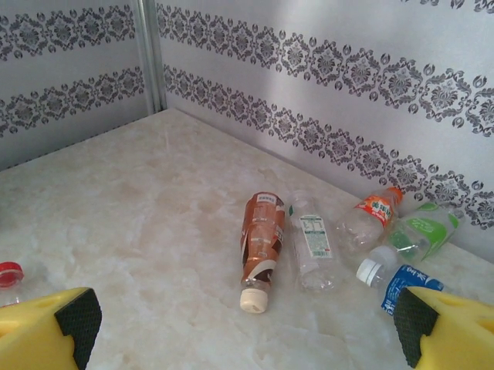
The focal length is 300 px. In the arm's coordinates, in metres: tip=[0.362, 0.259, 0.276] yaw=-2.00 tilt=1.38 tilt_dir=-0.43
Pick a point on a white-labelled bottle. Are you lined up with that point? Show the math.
White-labelled bottle: at (319, 267)
Spot straight below the gripper: below the picture
Error right in the picture: about 0.094 m
Error up in the picture: about 0.177 m
Picture right, in the arm's axes = (cos(yaw), sin(yaw)) = (cos(-2.00), sin(-2.00)) = (-0.416, -0.909)
Picture up, in the arm's axes = (-sin(yaw), cos(yaw)) = (0.909, -0.416)
Move = error right * picture right + error up * picture up = 0.094 * (-0.416, -0.909) + 0.177 * (0.909, -0.416) = (0.122, -0.159) m
Goal = tip + move = (0.362, 0.259) + (0.122, -0.159) = (0.484, 0.100) m
Length of the move = sqrt(0.122^2 + (-0.159)^2) = 0.200 m
Lined up (within 0.02 m)? 0.200 >= 0.02, so no
